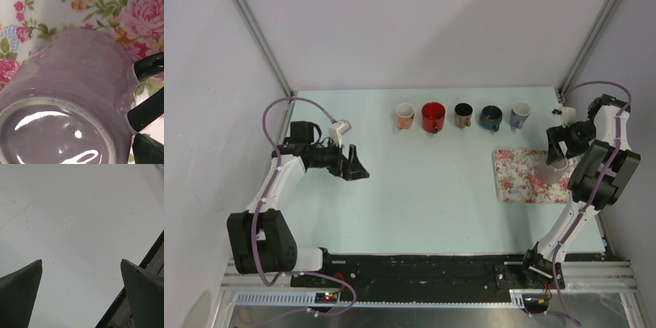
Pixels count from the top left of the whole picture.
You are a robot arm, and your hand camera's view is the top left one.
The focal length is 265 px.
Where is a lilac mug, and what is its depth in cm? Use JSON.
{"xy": [62, 127], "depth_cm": 13.2}
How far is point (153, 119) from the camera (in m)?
0.132
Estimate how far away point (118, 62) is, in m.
0.163
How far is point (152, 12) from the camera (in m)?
0.176
